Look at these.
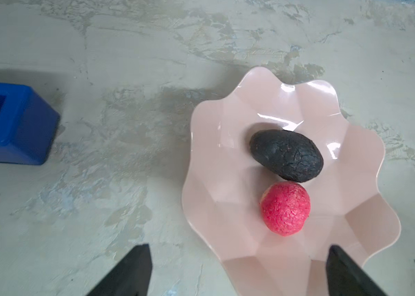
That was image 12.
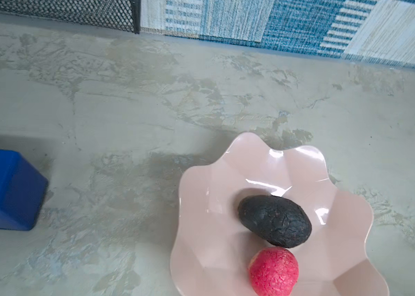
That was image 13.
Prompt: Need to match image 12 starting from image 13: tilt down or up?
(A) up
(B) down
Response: (B) down

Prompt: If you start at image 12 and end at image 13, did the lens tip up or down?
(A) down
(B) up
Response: (B) up

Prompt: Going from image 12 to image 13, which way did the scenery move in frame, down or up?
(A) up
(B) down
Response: (B) down

